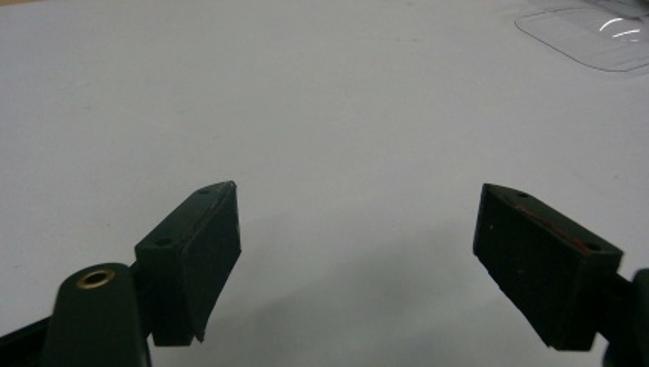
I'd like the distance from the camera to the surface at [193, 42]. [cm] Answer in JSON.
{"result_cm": 24.4}
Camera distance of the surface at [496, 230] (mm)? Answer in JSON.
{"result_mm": 88}
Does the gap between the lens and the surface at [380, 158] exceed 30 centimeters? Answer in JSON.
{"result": false}
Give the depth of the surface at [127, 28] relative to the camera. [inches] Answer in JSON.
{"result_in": 10.1}
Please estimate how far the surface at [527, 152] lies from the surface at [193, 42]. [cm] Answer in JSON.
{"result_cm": 23.2}
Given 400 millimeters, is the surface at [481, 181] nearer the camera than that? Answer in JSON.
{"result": true}
